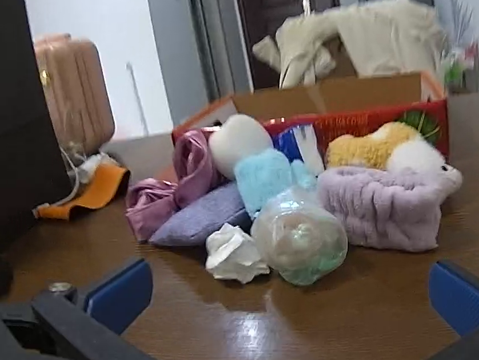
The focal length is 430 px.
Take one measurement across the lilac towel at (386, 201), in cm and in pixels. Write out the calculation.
True size ≈ 5.7 cm
Opposite edges: (384, 248), (388, 172)
Size in the image = √((388 − 384)² + (248 − 172)²) = 76 px
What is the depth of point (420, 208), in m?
0.282
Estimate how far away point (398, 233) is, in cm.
29.8
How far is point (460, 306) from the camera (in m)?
0.109
